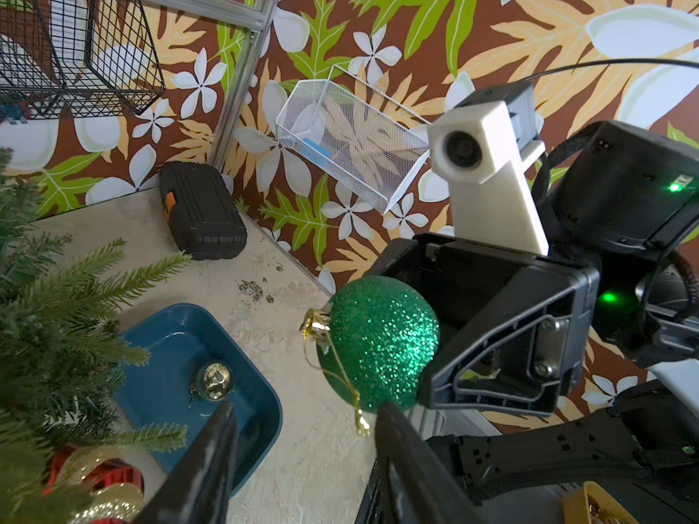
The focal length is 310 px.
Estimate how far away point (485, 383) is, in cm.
14.4
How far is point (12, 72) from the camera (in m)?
0.401
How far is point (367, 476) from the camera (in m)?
0.525
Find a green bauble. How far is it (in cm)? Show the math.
Pixel: (384, 323)
Opposite edges: (341, 362), (436, 319)
Span in pixels = √((436 - 341)² + (362 - 319)²) = 104 px
Real span ≈ 4.4 cm
Distance = focal length · real span / span in pixels = 310 · 4.4 / 104 = 13.1 cm
